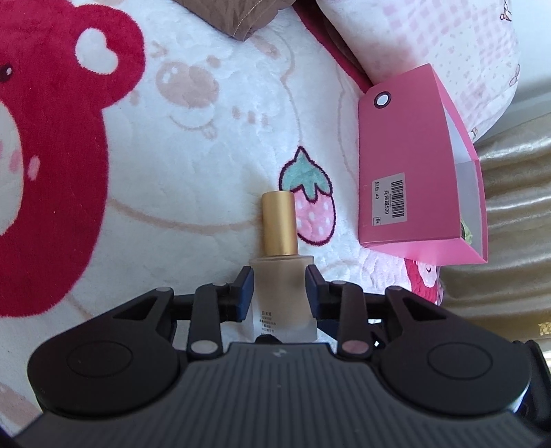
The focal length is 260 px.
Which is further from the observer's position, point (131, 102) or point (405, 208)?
point (405, 208)

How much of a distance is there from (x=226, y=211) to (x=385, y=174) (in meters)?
0.169

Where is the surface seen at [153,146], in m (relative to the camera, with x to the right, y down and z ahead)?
(-0.075, -0.039, 0.139)

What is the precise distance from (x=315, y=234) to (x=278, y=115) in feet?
0.344

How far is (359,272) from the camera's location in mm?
247

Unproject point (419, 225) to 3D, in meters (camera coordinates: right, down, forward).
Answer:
(0.126, 0.012, 0.204)

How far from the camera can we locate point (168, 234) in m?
0.139

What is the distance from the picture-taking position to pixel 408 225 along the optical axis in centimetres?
21.3

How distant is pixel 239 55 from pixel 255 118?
6.0 centimetres

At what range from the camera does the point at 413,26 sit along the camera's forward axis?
0.693ft

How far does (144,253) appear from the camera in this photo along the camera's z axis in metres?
0.128

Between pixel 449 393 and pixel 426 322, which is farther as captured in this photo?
pixel 426 322

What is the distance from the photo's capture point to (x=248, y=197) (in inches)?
7.04

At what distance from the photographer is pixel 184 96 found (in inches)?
6.09

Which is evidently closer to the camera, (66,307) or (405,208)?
(66,307)

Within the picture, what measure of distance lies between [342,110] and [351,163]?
2.47 inches

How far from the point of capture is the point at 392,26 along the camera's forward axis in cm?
20.6

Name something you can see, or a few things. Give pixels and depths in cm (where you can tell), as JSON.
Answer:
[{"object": "beige curtain", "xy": [517, 214]}, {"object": "frosted glass bottle", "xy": [281, 286]}, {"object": "white fleece blanket", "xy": [206, 137], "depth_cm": 16.4}, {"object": "pink open box", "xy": [413, 165], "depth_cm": 22.1}]
